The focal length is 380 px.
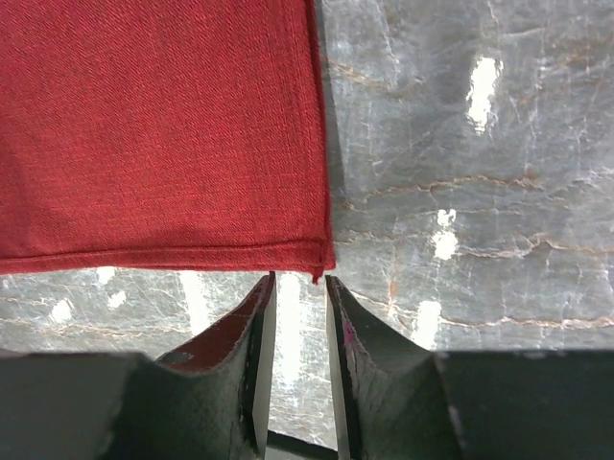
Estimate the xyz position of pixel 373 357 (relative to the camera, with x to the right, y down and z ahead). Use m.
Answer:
(0.013, 0.024, 0.070)

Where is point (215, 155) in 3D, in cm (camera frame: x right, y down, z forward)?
(-3.9, -3.3, 16.3)

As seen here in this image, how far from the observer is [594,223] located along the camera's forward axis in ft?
0.45

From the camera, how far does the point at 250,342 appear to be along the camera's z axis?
8.5cm

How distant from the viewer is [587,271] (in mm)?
146

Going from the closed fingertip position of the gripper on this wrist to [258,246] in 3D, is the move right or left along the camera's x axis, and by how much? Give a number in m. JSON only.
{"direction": "left", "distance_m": 0.020}

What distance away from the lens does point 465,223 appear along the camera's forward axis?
0.493 feet

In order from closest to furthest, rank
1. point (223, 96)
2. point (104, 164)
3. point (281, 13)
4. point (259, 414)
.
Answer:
point (259, 414), point (281, 13), point (223, 96), point (104, 164)

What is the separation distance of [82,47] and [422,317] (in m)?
0.19

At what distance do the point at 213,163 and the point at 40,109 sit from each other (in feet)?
0.30

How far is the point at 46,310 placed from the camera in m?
0.28

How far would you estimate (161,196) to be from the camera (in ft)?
0.60

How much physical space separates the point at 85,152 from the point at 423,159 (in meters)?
0.16

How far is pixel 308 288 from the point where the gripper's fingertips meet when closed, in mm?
43

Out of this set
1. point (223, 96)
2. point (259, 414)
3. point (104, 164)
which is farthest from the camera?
point (104, 164)

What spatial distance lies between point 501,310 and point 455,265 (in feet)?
0.10

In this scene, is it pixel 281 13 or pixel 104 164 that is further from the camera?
pixel 104 164

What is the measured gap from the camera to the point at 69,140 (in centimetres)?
18.4

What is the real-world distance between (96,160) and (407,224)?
152mm

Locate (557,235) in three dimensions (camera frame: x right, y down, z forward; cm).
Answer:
(9.7, 0.2, 14.2)

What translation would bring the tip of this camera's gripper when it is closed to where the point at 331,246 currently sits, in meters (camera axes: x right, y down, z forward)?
(0.014, -0.014, 0.022)

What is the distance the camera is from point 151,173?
179mm

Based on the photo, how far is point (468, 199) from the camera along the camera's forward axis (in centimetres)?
14.5

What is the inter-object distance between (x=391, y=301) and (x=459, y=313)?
3.1cm

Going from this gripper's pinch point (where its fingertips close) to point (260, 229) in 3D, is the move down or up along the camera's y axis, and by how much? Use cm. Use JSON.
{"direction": "up", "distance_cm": 2.1}

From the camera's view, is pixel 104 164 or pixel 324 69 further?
pixel 104 164

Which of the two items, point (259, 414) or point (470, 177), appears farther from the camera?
point (470, 177)
